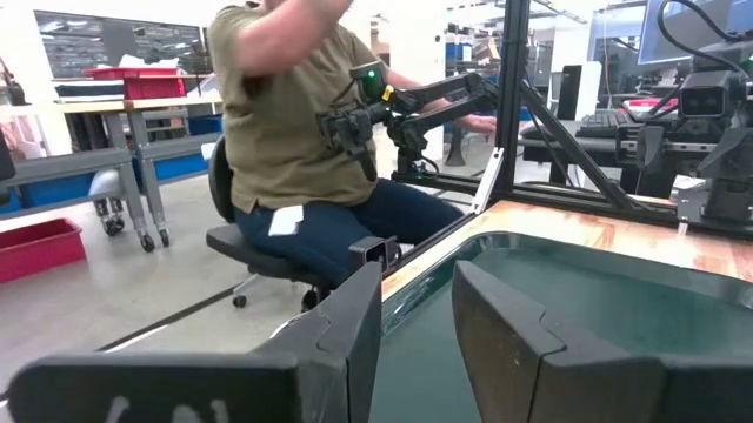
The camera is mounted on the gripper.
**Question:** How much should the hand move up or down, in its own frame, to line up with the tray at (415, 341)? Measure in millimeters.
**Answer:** Shift 198 millimeters down.

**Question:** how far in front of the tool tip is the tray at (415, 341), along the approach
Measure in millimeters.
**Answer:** Looks like 219 millimeters.

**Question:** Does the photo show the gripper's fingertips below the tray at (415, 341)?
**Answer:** No.

